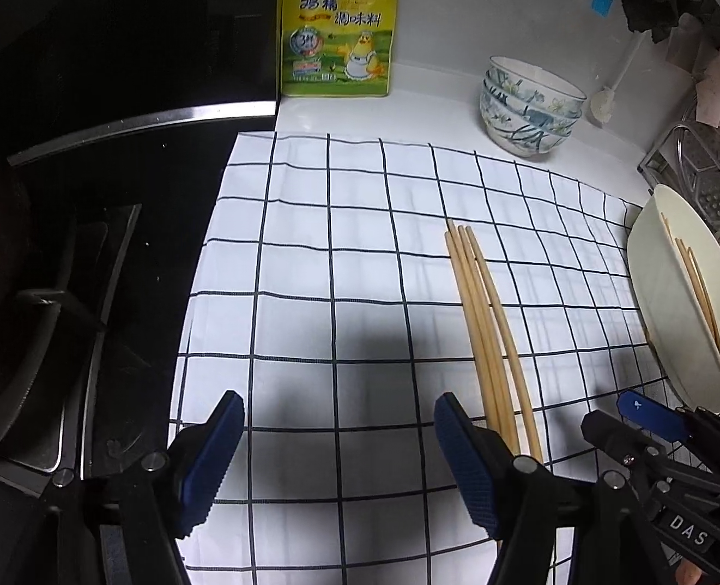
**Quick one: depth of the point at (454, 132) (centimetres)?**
It's roughly 34.7 centimetres from the lens.

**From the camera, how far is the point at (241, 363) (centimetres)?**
About 17.4 centimetres from the camera.

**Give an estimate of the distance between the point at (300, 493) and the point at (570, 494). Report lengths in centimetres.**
Just about 13.4 centimetres.

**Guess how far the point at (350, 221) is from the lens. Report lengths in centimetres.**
The depth is 24.2 centimetres.

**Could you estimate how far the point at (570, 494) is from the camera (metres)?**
Its depth is about 0.063 metres.

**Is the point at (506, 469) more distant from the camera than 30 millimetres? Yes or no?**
yes

